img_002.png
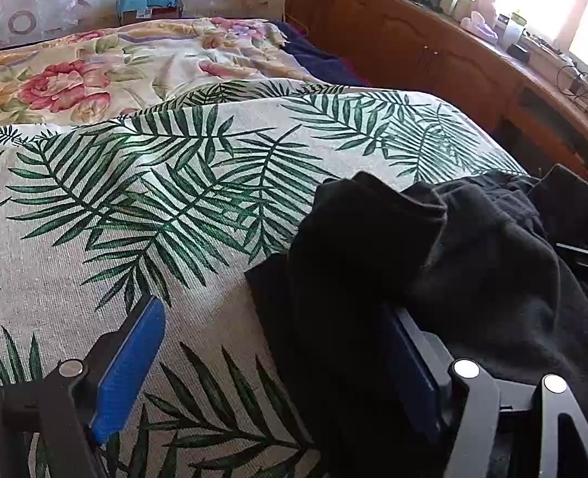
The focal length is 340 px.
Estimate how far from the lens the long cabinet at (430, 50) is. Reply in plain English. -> Relative to the camera, the long cabinet at (430, 50) sits at a depth of 111.7cm.
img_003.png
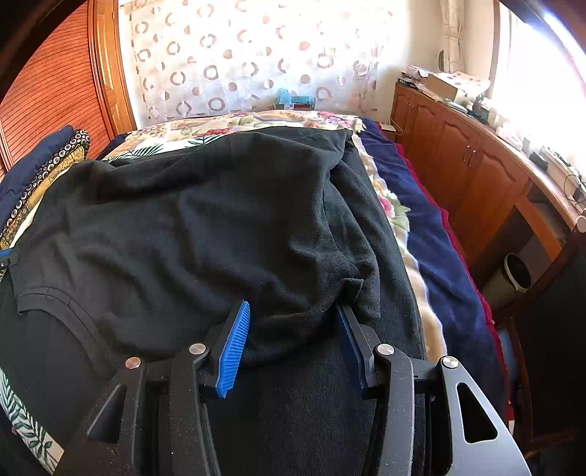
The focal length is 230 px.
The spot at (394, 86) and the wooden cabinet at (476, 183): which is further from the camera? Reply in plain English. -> Of the spot at (394, 86) and the wooden cabinet at (476, 183), the more remote from the camera is the spot at (394, 86).
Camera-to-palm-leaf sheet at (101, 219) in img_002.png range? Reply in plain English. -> Measured from the camera, the palm-leaf sheet at (101, 219) in img_002.png is 14.8cm away.
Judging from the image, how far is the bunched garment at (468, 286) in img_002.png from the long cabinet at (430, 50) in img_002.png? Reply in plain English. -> Measured in 3D, the distance from the bunched garment at (468, 286) in img_002.png to the long cabinet at (430, 50) in img_002.png is 133.8cm.
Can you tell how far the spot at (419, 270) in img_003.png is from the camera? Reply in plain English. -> The z-distance from the camera to the spot at (419, 270) in img_003.png is 46.4cm.
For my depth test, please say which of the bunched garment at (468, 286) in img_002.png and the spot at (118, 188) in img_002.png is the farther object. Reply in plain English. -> Out of the bunched garment at (468, 286) in img_002.png and the spot at (118, 188) in img_002.png, the one further from the camera is the spot at (118, 188) in img_002.png.
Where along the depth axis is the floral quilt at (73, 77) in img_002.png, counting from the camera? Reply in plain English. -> The depth of the floral quilt at (73, 77) in img_002.png is 64.6cm.
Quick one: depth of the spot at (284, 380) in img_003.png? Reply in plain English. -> Looking through the camera, the spot at (284, 380) in img_003.png is about 11.5cm away.
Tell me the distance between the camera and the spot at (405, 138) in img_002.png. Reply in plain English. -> The picture puts the spot at (405, 138) in img_002.png at a depth of 25.7cm.
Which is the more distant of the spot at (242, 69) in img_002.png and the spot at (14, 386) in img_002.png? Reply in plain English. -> Of the spot at (242, 69) in img_002.png and the spot at (14, 386) in img_002.png, the one sitting further away is the spot at (242, 69) in img_002.png.
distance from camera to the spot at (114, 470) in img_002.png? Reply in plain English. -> The depth of the spot at (114, 470) in img_002.png is 8.5cm.
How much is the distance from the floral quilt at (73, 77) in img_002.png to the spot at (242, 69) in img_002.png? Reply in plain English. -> Measured point to point, the floral quilt at (73, 77) in img_002.png and the spot at (242, 69) in img_002.png are 44.9cm apart.
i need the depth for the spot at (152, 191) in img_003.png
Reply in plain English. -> Seen from the camera, the spot at (152, 191) in img_003.png lies at a depth of 21.2cm.
